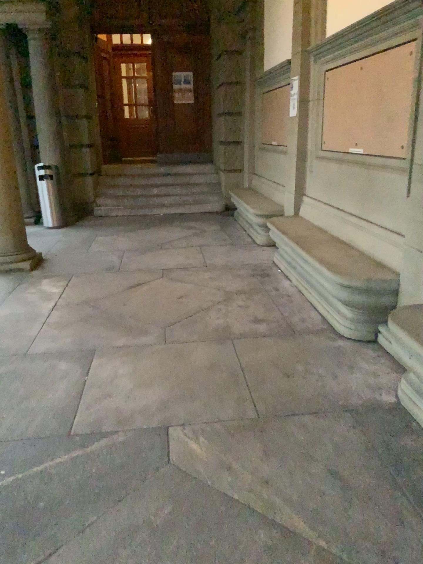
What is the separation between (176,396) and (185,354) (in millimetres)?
529

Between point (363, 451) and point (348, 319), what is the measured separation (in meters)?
1.32

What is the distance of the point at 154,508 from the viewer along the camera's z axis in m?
1.91

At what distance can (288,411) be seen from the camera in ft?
8.34

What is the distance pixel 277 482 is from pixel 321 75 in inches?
161

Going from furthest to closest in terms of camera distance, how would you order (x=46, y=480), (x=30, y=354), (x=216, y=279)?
1. (x=216, y=279)
2. (x=30, y=354)
3. (x=46, y=480)

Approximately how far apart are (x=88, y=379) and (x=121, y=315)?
1055 mm

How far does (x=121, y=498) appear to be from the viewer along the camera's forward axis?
1.97 m

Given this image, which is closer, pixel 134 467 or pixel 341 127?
pixel 134 467

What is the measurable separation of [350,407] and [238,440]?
67 cm

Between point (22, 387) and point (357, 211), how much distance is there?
9.60 ft

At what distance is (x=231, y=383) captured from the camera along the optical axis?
2844mm

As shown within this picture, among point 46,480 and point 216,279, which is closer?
point 46,480

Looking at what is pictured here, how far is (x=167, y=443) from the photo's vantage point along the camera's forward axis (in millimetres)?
2316

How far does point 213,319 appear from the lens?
3811 millimetres

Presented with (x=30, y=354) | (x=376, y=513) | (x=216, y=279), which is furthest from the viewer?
(x=216, y=279)

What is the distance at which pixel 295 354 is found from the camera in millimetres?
3191

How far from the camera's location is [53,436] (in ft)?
7.85

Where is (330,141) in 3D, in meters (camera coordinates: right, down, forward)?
(1.18, -1.32, 4.60)

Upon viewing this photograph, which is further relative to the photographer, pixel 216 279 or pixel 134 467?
pixel 216 279

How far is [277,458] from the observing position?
2.19 metres

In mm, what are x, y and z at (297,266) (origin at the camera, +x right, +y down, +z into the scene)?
(819, -87, 4418)

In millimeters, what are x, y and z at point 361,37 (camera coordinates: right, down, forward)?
(1210, -1914, 3762)
